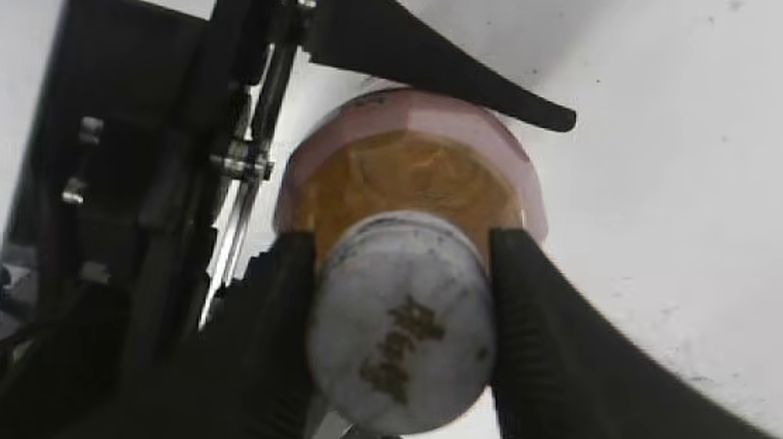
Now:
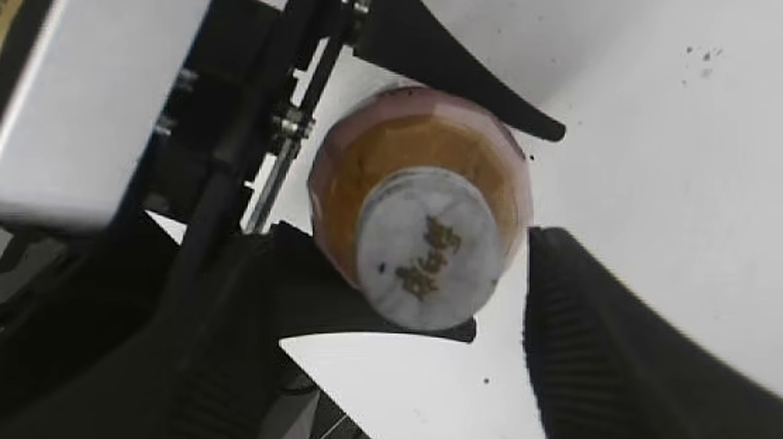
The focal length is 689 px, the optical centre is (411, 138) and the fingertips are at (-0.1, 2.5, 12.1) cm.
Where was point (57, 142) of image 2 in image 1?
out of view
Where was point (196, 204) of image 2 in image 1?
[139, 271]
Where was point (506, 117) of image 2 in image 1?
[503, 109]
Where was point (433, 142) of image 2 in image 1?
[409, 168]
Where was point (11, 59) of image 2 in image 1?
out of view
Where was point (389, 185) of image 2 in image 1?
[351, 243]
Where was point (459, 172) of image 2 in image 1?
[441, 209]
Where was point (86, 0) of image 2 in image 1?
out of view
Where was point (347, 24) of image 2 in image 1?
[292, 24]
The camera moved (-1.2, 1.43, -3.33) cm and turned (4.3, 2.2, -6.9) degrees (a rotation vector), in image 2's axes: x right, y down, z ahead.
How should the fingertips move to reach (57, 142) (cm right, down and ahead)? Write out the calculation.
Match in image 1: out of view, so can't triangulate
Depth ≈ 10.8 cm
Right of the camera = (x - centre x) · depth / focal length = (57 - 411) · 10.8 / 689 = -5.5 cm
Down from the camera = (y - centre y) · depth / focal length = (142 - 138) · 10.8 / 689 = 0.1 cm
From the fingertips = (right, down, depth) - fingertips = (-5.5, 0.1, 10.8) - (-0.1, 2.5, 12.1) = (-5.4, -2.4, -1.3) cm
Would closing now pinch that exact spot? no
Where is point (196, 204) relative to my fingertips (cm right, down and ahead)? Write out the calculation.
Match in image 1: (139, 271)
Lens distortion: small
Corrected for the turn = (139, 271) rotated by (-4.3, -2.2, 6.9) degrees = (86, 291)
Parallax in x = 86 - 196 = -110 px
Pixels from centre = 86 - 411 = -325 px
Depth = (focal length · move right - pixels from centre · move ahead) / parallax = (689 · (-1.2) - (-325) · (-3.33)) / (-110) = (-826.8 - 1082.25) / (-110) = -1909.05 / (-110) = 17.4 cm
Right of the camera = (x - centre x) · depth / focal length = (196 - 411) · 17.4 / 689 = -5.4 cm
Down from the camera = (y - centre y) · depth / focal length = (204 - 138) · 17.4 / 689 = 1.7 cm
From the fingertips = (right, down, depth) - fingertips = (-5.4, 1.7, 17.4) - (-0.1, 2.5, 12.1) = (-5.3, -0.8, 5.3) cm
Would closing now pinch that exact spot? no
